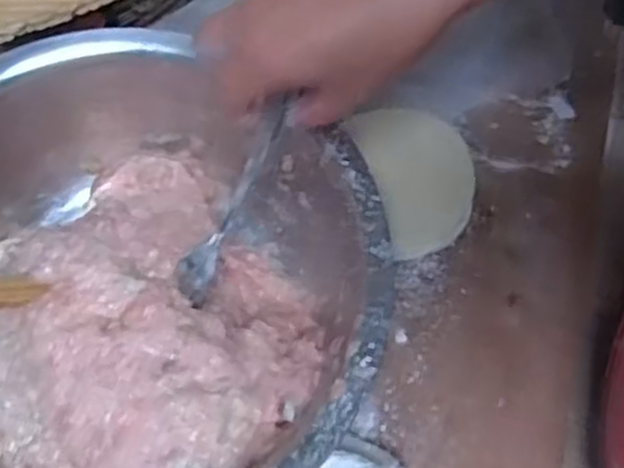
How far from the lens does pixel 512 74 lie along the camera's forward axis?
56.3 cm

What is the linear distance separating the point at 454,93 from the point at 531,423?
0.224 meters

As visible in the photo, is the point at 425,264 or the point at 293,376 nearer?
the point at 293,376

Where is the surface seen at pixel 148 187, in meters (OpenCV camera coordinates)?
(-0.100, -0.029, 0.497)

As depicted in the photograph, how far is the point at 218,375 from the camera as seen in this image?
44.2cm

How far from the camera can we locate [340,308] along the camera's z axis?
1.484 ft

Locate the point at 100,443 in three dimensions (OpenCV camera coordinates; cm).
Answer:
(-11.0, 10.8, 42.9)

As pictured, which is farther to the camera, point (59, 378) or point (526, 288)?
point (526, 288)

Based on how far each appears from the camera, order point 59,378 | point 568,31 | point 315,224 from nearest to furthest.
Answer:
point 59,378, point 315,224, point 568,31

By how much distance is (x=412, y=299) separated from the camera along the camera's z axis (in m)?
0.512

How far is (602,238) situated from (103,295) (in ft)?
1.094

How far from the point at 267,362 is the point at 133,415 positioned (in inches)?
3.11

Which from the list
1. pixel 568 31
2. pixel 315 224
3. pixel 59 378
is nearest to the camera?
pixel 59 378

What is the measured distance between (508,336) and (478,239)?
6.5 cm

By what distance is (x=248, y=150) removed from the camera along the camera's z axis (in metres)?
0.511

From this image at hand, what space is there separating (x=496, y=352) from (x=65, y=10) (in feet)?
1.078

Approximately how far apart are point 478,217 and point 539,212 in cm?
4.0

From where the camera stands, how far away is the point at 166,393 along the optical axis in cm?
43.0

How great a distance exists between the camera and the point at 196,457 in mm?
426

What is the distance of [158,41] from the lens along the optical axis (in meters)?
0.455

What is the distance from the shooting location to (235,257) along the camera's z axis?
50.2cm

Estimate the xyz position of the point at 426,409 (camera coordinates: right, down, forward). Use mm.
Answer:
(68, 103, 485)
